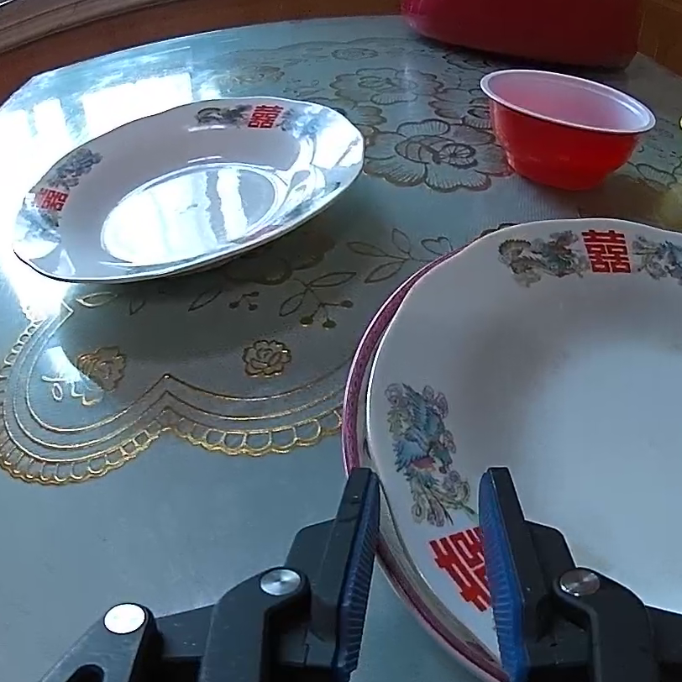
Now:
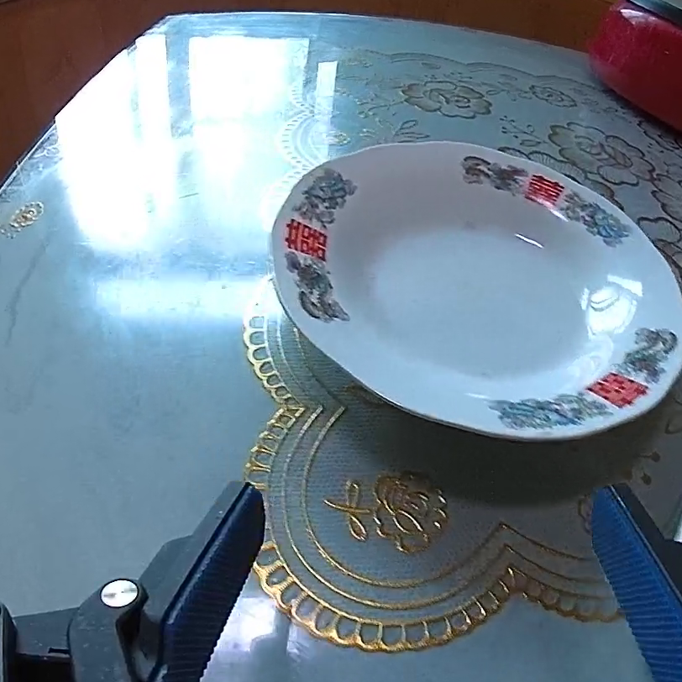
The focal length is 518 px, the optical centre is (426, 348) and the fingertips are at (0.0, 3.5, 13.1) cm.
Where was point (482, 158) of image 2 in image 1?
[215, 107]
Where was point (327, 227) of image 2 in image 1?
[70, 189]
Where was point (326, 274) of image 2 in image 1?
[57, 218]
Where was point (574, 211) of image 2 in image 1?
[289, 122]
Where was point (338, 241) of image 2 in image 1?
[78, 196]
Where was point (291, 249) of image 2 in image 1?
[33, 207]
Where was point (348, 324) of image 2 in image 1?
[62, 245]
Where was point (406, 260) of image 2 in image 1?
[138, 200]
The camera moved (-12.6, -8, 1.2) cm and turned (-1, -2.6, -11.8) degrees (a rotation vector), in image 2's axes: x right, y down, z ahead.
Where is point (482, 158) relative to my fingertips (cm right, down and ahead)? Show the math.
In image 1: (215, 107)
Lens distortion: too large to triangulate
Estimated depth ≈ 29.2 cm
Right of the camera ≈ 3.3 cm
Down from the camera ≈ -11.3 cm
Offset = (right, down, depth) - fingertips = (3.3, -11.3, 29.2) - (0.0, 3.5, 13.1) = (3.3, -14.8, 16.1) cm
Would the fingertips close on that exact spot? no
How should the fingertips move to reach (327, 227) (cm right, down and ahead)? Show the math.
In image 1: (70, 189)
Lens distortion: too large to triangulate
Estimated depth ≈ 23.2 cm
Right of the camera ≈ -4.6 cm
Down from the camera ≈ -5.6 cm
Offset = (right, down, depth) - fingertips = (-4.6, -5.6, 23.2) - (0.0, 3.5, 13.1) = (-4.6, -9.1, 10.1) cm
Would the fingertips close on that exact spot? no
